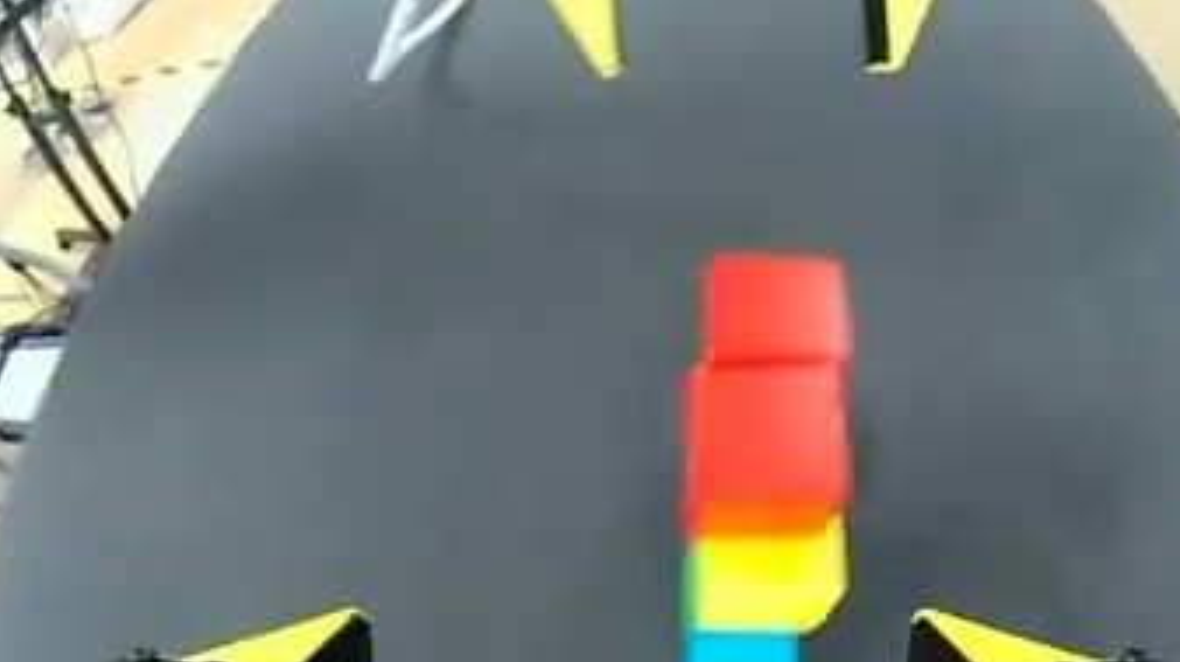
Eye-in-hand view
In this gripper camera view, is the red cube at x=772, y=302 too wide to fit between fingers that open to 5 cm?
No
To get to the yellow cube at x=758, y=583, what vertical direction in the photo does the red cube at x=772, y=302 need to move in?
Down
